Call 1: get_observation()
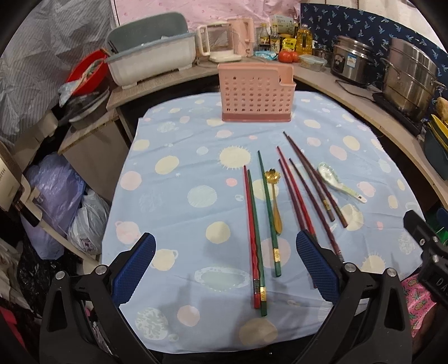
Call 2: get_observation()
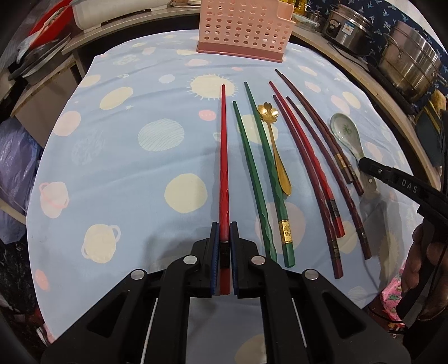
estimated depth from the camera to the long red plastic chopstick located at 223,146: 16.4 cm.
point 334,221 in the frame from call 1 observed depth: 23.3 cm.
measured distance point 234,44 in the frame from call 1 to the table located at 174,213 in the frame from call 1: 92.9 cm.
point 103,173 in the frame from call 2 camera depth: 13.8 cm.
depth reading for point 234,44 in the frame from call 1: 72.1 cm.
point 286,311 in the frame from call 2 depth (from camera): 4.2 cm.
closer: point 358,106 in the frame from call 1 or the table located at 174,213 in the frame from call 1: The table located at 174,213 in the frame from call 1.
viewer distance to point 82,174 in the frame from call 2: 13.2 cm.
